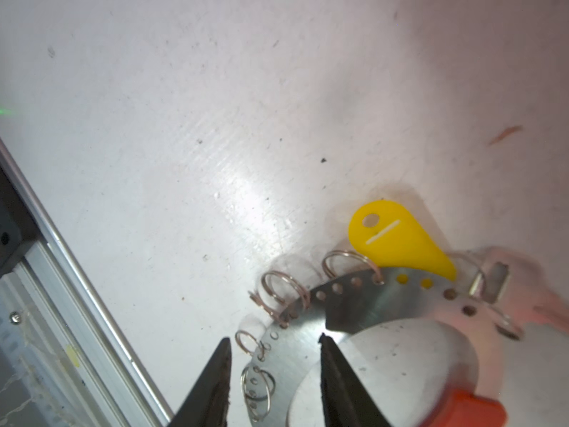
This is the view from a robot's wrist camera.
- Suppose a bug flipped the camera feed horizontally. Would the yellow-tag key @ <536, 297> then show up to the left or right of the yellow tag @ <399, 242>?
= left
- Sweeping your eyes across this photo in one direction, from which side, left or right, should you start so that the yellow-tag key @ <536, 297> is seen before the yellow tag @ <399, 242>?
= right
